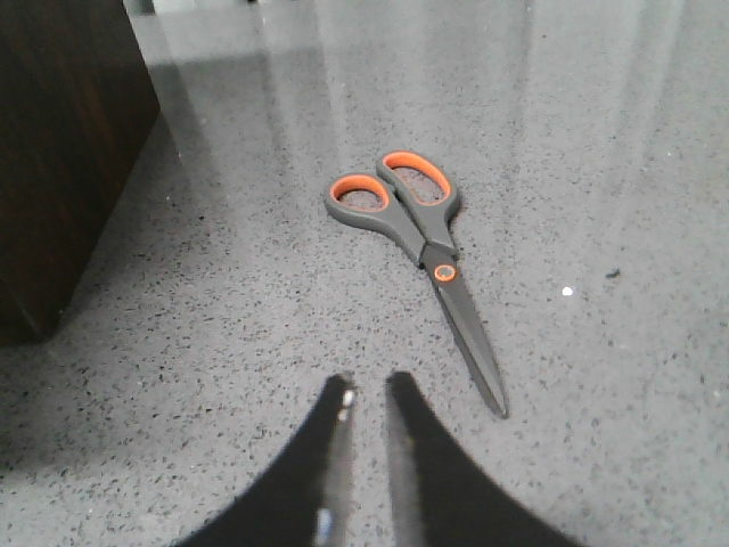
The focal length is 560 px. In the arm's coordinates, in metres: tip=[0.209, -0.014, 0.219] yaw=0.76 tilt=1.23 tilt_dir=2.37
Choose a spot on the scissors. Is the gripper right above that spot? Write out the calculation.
Scissors: pixel (415, 245)
Spot straight below the gripper: below the image
Gap right in the image ≈ 0.017 m
Gap up in the image ≈ 0.170 m
Image right, in the arm's axes = (cos(yaw), sin(yaw)) = (cos(0.76), sin(0.76)) = (0.725, 0.689)
Image up, in the arm's axes = (-sin(yaw), cos(yaw)) = (-0.689, 0.725)
Move = gap right × image right + gap up × image up = 0.017 × (0.725, 0.689) + 0.170 × (-0.689, 0.725) = (-0.105, 0.135) m
Goal = tip + move = (0.209, -0.014) + (-0.105, 0.135) = (0.104, 0.121) m
Length of the move = √((-0.105)² + 0.135²) = 0.171 m
Lined up (within 0.02 m)? 0.171 ≥ 0.02, so no
